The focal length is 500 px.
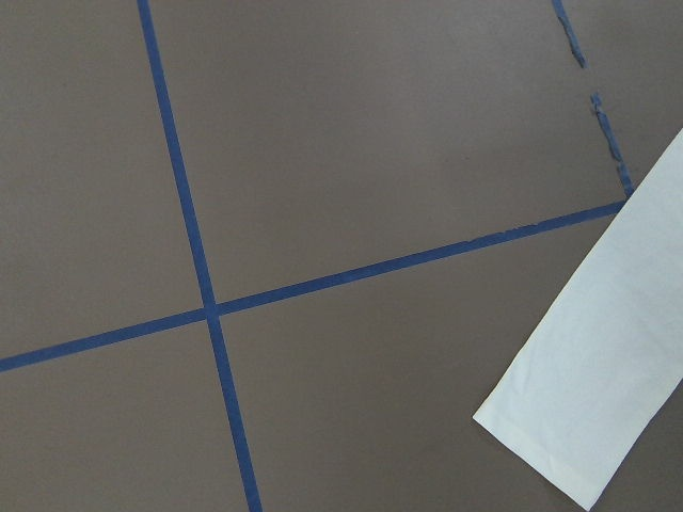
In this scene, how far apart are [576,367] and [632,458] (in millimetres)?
86

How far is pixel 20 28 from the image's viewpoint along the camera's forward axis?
44.8 centimetres

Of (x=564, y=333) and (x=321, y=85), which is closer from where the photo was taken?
(x=564, y=333)

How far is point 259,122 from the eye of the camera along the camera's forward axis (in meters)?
0.449

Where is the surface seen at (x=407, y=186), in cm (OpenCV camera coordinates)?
(5.9, -6.6, 45.0)

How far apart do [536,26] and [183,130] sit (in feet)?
1.180

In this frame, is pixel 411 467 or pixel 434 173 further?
pixel 434 173

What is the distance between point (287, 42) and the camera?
468mm

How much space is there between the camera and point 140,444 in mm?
389

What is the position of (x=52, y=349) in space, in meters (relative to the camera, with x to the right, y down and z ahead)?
(-0.231, 0.072, 0.396)

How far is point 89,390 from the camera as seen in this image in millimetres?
393

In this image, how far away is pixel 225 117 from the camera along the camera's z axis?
44.8 cm

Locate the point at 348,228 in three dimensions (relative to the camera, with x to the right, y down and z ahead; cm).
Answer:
(0.6, -2.7, 43.7)

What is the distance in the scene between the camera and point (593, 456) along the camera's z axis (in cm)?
41.5

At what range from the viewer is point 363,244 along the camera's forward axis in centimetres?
43.5

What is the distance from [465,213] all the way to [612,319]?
15.9 centimetres

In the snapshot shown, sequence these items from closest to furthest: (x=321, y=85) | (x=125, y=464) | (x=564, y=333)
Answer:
1. (x=125, y=464)
2. (x=564, y=333)
3. (x=321, y=85)

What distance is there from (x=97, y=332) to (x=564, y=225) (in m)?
0.415

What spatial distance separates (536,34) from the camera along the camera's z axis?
493 millimetres

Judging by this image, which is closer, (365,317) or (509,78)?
(365,317)

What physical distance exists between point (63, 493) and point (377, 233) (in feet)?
1.060

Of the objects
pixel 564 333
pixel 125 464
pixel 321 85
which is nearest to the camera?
pixel 125 464

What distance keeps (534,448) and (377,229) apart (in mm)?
226
